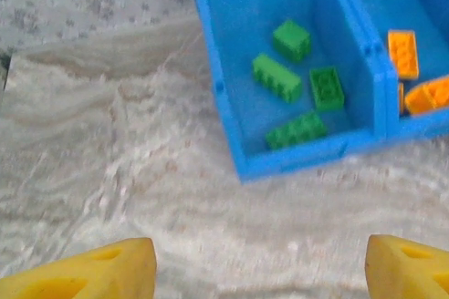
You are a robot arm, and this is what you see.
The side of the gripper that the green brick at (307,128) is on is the right.
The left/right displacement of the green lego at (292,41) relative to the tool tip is 4.2 cm right.
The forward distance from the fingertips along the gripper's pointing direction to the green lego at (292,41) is 37.5 cm.
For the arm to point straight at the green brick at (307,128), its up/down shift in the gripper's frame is 10.8 cm down.
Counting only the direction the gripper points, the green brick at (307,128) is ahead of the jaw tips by 29.3 cm.
